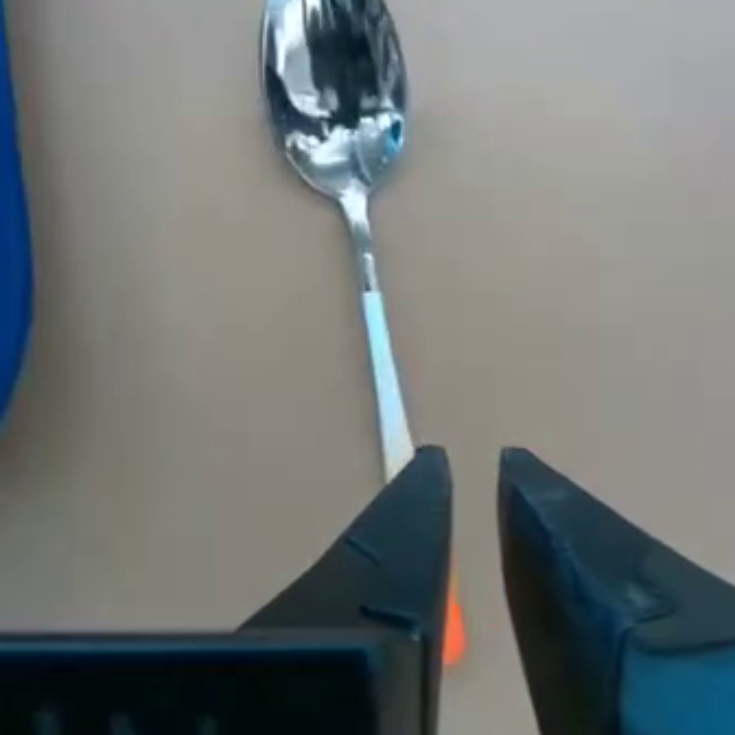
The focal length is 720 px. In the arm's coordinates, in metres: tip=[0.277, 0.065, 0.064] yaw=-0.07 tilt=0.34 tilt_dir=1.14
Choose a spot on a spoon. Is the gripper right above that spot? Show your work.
Spoon: at (355, 215)
Going straight down, the gripper lands at: (427, 428)
Gap right in the picture ≈ -0.019 m
Gap up in the picture ≈ 0.054 m
Picture right, in the arm's axes = (cos(yaw), sin(yaw)) = (cos(-0.07), sin(-0.07)) = (0.998, -0.070)
Picture up, in the arm's axes = (-sin(yaw), cos(yaw)) = (0.070, 0.998)
Move = gap right · picture right + gap up · picture up = -0.019 · (0.998, -0.070) + 0.054 · (0.070, 0.998) = (-0.015, 0.055) m
Target = tip + move = (0.277, 0.065) + (-0.015, 0.055) = (0.262, 0.120) m
Distance to move = √((-0.015)² + 0.055²) = 0.057 m
Lined up (within 0.02 m)? 0.057 ≥ 0.02, so no
